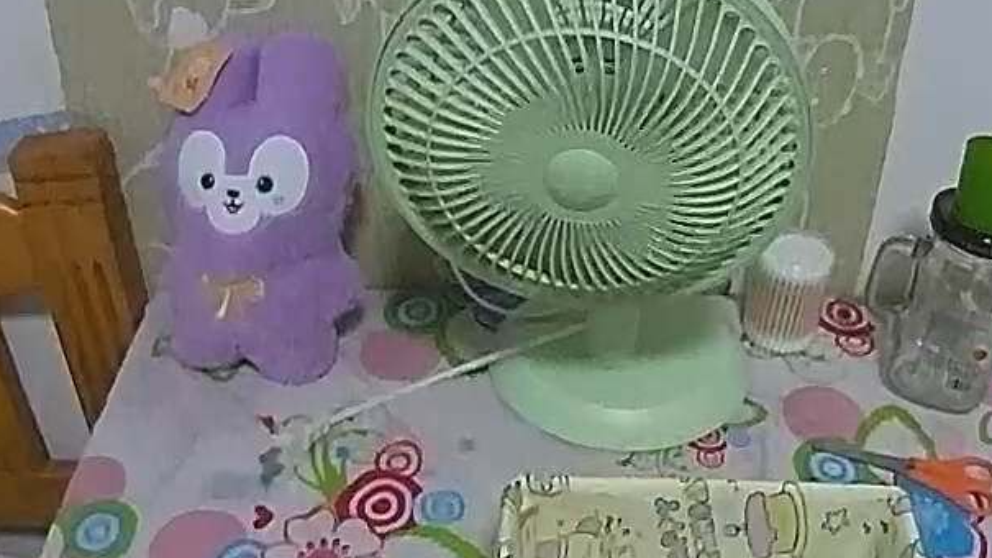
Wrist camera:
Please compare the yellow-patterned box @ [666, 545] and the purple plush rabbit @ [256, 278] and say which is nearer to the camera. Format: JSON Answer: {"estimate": "yellow-patterned box"}
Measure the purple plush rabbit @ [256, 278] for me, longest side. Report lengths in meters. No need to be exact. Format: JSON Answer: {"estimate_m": 0.22}
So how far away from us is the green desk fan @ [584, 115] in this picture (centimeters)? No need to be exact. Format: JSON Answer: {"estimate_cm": 44}
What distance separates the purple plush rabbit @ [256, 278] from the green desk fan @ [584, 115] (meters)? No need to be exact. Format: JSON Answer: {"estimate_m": 0.28}
